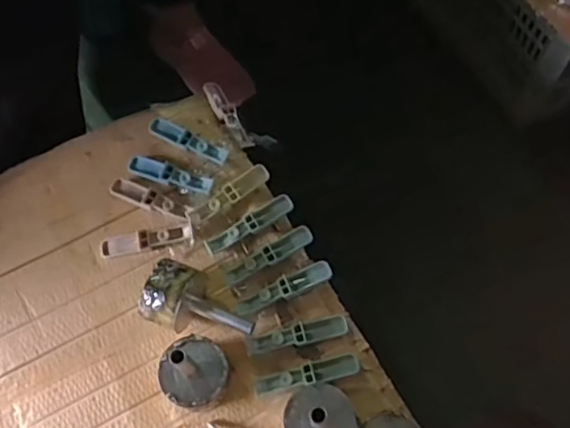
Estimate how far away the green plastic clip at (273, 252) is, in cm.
62.2
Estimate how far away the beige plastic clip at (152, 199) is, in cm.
65.5
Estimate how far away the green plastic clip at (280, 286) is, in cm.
60.5
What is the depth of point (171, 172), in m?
0.657
